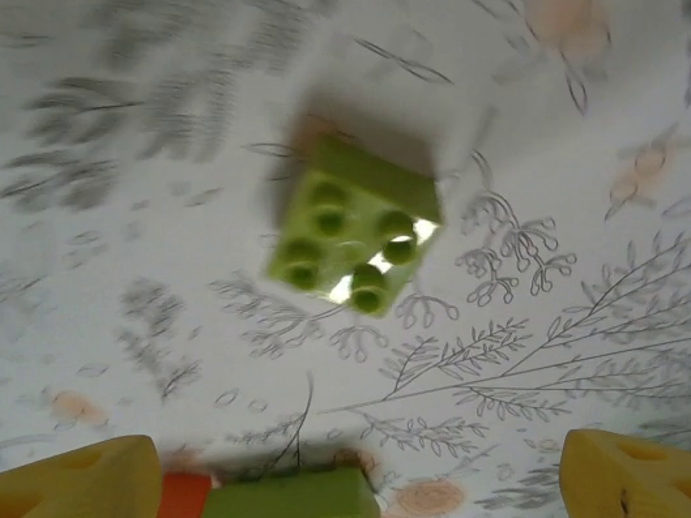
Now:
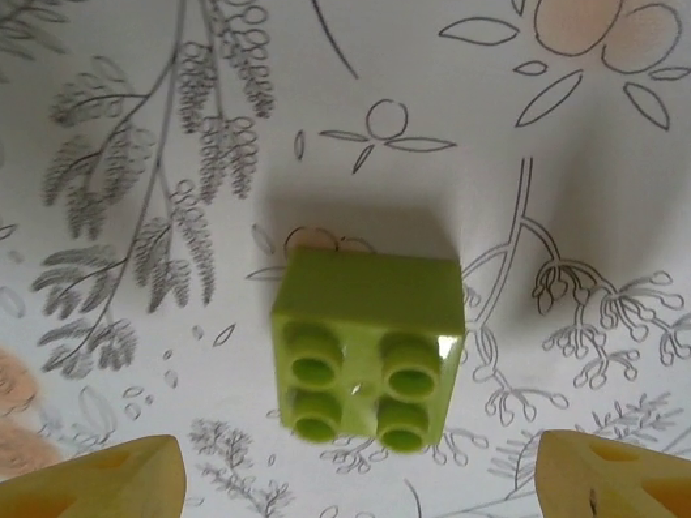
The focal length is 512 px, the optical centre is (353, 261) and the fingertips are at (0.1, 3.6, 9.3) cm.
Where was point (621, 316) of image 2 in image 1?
[515, 248]
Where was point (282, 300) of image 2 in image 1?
[319, 163]
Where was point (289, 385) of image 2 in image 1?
[295, 235]
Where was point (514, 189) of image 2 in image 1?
[476, 129]
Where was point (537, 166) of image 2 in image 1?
[497, 115]
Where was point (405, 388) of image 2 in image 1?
[389, 255]
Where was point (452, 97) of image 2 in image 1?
[461, 45]
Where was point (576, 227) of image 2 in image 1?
[509, 170]
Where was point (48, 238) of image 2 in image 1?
[72, 60]
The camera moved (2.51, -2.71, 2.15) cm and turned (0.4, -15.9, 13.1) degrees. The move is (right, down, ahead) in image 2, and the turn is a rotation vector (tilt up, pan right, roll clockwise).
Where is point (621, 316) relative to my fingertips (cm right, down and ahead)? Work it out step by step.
Same point in image 1: (515, 248)
Lens distortion: small
With the camera's turn undone = (515, 248) rotated by (-0.4, 15.9, -13.1) degrees = (682, 191)
Shift in y = 191 - 316 = -125 px
Pixels from centre = 191 - 261 = -70 px
Depth = (focal length * move down - pixels from centre * move ahead) / shift = (512 * (-2.71) - (-70) * 2.15) / (-125) = (-1387.52 - (-150.5)) / (-125) = -1237.02 / (-125) = 9.9 cm
Right of the camera = (x - centre x) * depth / focal length = (621 - 353) * 9.9 / 512 = 5.2 cm
Down from the camera = (y - centre y) * depth / focal length = (316 - 261) * 9.9 / 512 = 1.1 cm
From the fingertips = (right, down, depth) - fingertips = (5.2, 1.1, 9.9) - (0.1, 3.6, 9.3) = (5.1, -2.5, 0.6) cm
Would closing now pinch that exact spot? no
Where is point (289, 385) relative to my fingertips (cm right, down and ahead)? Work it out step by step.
Same point in image 1: (295, 235)
Lens distortion: small
With the camera's turn undone = (295, 235) rotated by (-0.4, 15.9, -13.1) degrees = (433, 236)
Shift in y = 236 - 385 = -149 px
Pixels from centre = 236 - 261 = -25 px
Depth = (focal length * move down - pixels from centre * move ahead) / shift = (512 * (-2.71) - (-25) * 2.15) / (-149) = (-1387.52 - (-53.75)) / (-149) = -1333.77 / (-149) = 9.0 cm
Right of the camera = (x - centre x) * depth / focal length = (289 - 353) * 9.0 / 512 = -1.1 cm
Down from the camera = (y - centre y) * depth / focal length = (385 - 261) * 9.0 / 512 = 2.2 cm
From the fingertips = (right, down, depth) - fingertips = (-1.1, 2.2, 9.0) - (0.1, 3.6, 9.3) = (-1.2, -1.4, -0.3) cm
Would closing now pinch that exact spot? maybe
